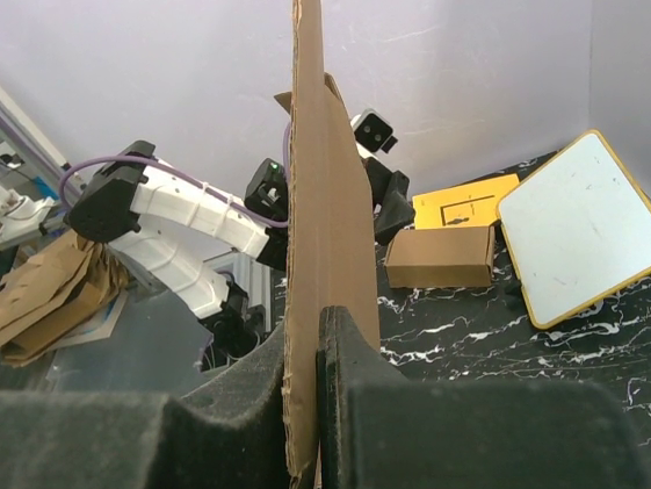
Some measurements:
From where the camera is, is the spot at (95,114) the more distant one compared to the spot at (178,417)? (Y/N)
Y
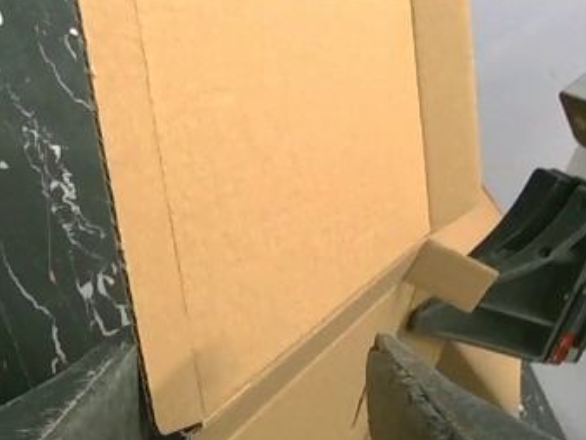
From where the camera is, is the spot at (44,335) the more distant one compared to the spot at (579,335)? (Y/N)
N
